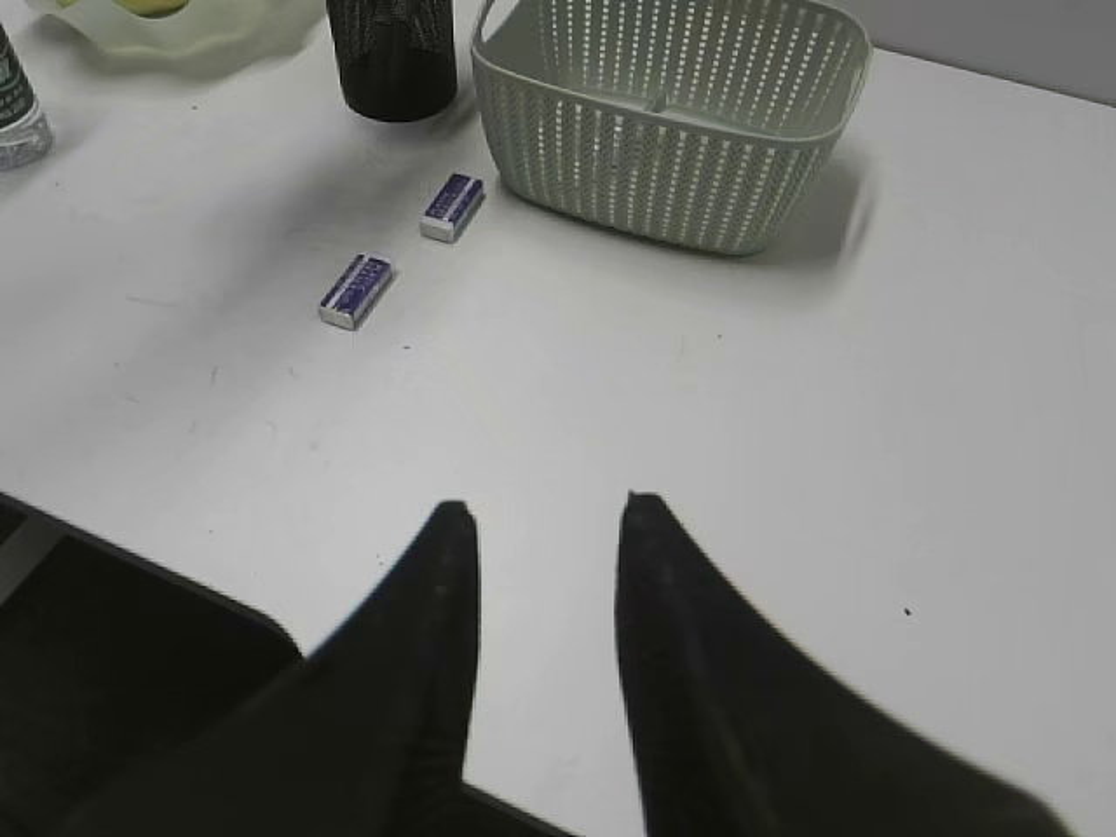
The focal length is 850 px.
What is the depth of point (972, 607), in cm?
36.4
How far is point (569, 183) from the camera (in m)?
0.478
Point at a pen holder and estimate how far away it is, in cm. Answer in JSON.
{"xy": [391, 61], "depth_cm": 53.3}
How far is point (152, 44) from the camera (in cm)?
58.4
